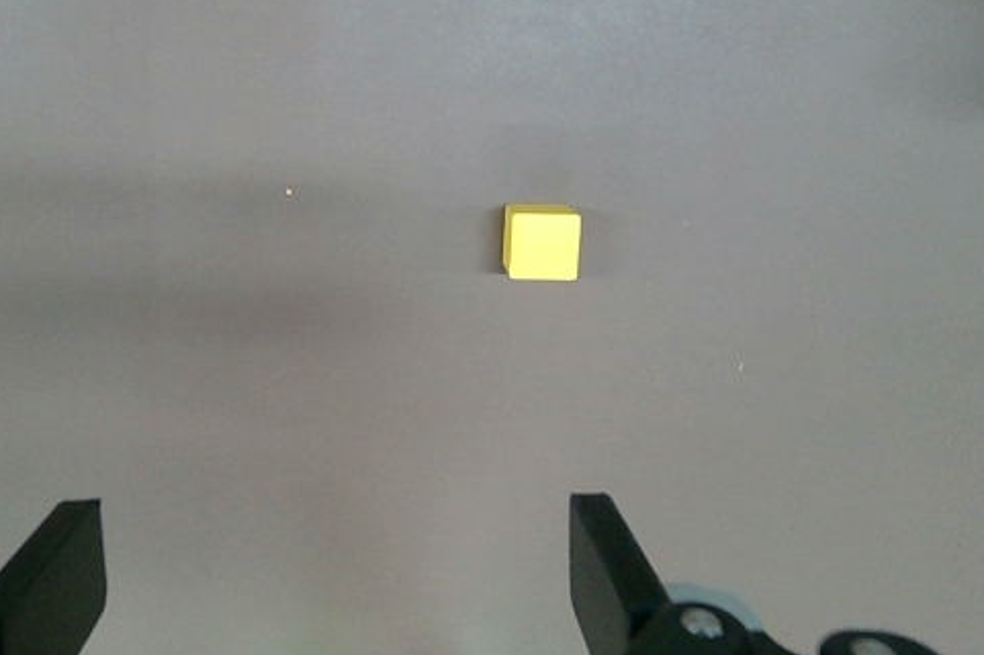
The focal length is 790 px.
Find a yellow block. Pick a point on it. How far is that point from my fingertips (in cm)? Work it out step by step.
Where the fingertips would meet: at (337, 510), depth ≈ 16.4 cm
Yellow block: at (543, 242), depth ≈ 57.5 cm
Ahead = object depth - fingertip depth = 57.5 - 16.4 = 41.1 cm
Right of the fingertips ≈ 12.2 cm
Down from the fingertips ≈ -4.5 cm
Distance = sqrt(ahead^2 + right^2 + down^2) = sqrt(41.1^2 + 12.2^2 + (-4.5)^2) = 43.1 cm
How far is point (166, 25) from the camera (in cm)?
60.4
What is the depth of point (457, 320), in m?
0.640
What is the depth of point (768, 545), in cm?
66.6
